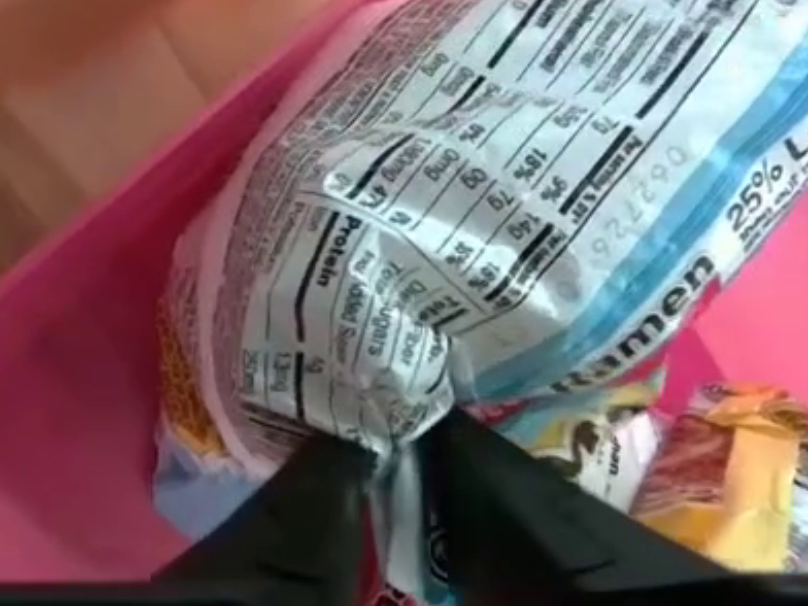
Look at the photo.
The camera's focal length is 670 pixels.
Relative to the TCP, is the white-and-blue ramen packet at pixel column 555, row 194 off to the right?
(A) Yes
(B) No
(A) Yes
